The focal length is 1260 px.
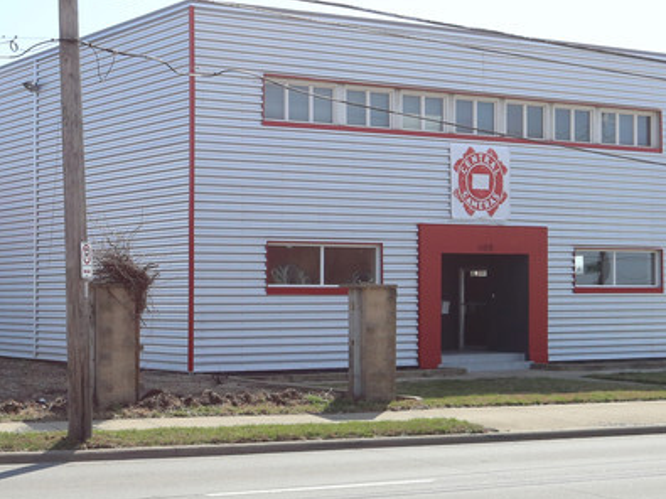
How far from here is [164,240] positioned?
23.3 metres

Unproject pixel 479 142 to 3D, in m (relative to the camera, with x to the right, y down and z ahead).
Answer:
(3.02, -2.24, 26.67)

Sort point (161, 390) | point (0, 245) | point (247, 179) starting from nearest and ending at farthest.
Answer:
point (161, 390) → point (247, 179) → point (0, 245)

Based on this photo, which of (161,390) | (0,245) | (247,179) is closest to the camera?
(161,390)

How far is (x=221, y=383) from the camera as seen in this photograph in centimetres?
2188

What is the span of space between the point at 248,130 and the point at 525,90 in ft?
22.8

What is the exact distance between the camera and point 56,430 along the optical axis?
15.8 metres

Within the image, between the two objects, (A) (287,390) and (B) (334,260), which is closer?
(A) (287,390)

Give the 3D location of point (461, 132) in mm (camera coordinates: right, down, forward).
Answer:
(2627, -2430, 26451)

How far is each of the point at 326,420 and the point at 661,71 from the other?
15.7 m

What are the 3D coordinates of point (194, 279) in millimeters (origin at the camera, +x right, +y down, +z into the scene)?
(-2473, 535, 22582)

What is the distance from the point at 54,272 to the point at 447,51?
939 cm

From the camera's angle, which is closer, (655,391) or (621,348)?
(655,391)

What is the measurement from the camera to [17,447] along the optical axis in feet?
47.2

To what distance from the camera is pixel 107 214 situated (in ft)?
82.5

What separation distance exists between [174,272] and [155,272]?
2481 mm

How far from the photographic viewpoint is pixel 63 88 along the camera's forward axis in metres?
15.0

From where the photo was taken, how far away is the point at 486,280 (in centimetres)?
2915

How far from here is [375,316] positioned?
20.0 metres

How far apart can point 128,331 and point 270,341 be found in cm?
545

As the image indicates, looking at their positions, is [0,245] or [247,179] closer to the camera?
[247,179]

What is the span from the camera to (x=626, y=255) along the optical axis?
29.5 metres

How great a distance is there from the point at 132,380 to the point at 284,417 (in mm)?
2358
